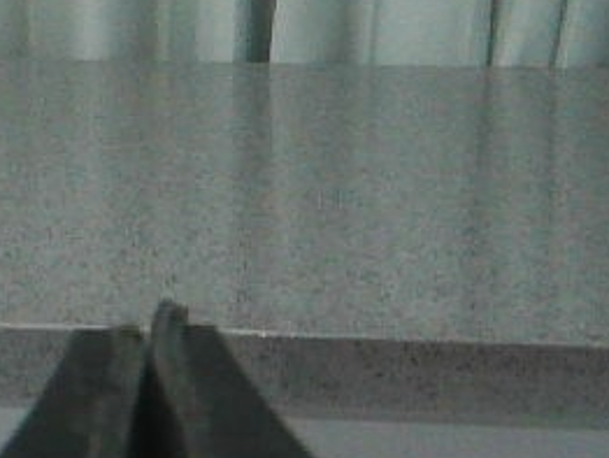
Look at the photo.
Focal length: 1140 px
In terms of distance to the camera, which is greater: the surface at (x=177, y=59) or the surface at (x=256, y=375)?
the surface at (x=177, y=59)
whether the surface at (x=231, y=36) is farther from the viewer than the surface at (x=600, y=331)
yep
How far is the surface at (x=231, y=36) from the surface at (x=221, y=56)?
1.0 inches
